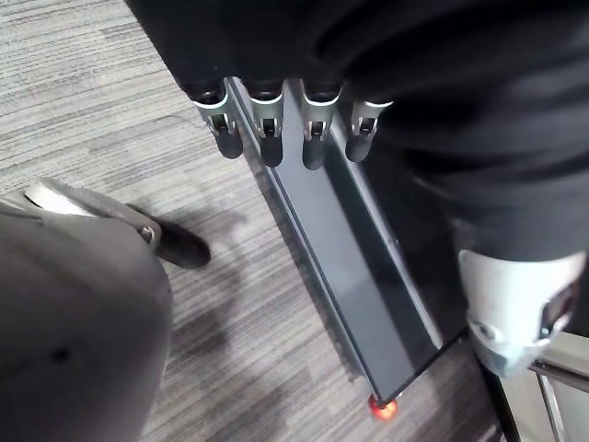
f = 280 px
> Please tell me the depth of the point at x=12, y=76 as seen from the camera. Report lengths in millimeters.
457mm.
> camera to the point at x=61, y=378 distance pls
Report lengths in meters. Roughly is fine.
Maybe 0.12m.
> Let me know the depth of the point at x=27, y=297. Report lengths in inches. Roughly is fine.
Around 5in.
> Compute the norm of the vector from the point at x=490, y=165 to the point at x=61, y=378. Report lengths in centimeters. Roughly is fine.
18cm or so.
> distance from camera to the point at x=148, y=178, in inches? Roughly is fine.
About 21in from the camera.
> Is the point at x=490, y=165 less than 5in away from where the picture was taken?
Yes.
